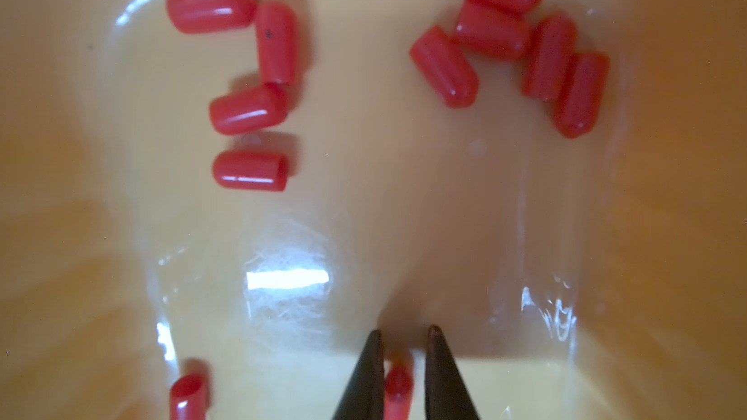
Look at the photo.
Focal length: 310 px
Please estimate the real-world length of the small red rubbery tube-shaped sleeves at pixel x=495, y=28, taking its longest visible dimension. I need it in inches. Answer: 0.7
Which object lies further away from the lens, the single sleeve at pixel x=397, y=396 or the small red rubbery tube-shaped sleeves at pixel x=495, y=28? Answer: single sleeve
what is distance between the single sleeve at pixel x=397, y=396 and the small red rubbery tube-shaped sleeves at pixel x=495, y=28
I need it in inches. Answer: 4.1
